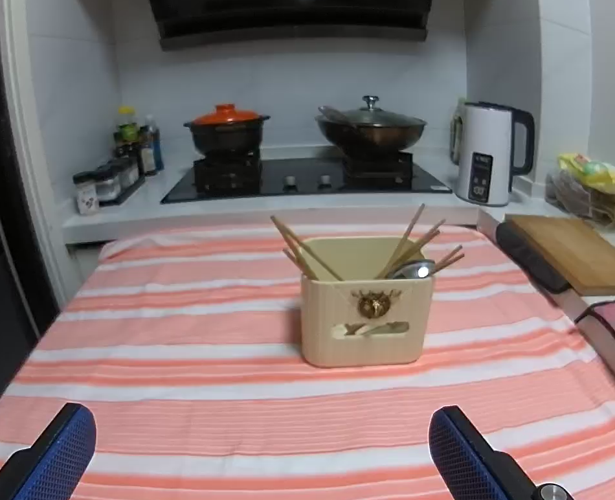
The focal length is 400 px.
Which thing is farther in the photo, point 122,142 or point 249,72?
point 249,72

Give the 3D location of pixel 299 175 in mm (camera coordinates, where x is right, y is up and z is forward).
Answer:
(-21, 216, 1146)

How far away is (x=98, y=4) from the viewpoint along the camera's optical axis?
1020 millimetres

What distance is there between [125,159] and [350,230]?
29.03 inches

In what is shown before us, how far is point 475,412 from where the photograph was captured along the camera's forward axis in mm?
410

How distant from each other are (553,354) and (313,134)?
1.12 metres

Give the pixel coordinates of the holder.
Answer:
[362, 313]

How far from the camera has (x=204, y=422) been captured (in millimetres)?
405

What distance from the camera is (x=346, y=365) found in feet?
1.61

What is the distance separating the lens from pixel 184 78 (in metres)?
1.28

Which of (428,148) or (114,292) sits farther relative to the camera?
(428,148)

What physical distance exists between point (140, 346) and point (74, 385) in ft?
0.38

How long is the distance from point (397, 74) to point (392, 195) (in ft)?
2.04

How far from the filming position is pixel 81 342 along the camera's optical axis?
52.7cm

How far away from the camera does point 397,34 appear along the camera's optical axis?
4.016ft

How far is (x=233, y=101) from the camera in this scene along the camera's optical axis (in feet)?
4.36

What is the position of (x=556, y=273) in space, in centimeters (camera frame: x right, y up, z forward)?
(42.9, -2.8, 59.0)

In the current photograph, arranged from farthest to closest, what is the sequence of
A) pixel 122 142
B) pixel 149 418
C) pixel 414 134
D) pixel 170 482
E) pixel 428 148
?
1. pixel 428 148
2. pixel 122 142
3. pixel 414 134
4. pixel 149 418
5. pixel 170 482
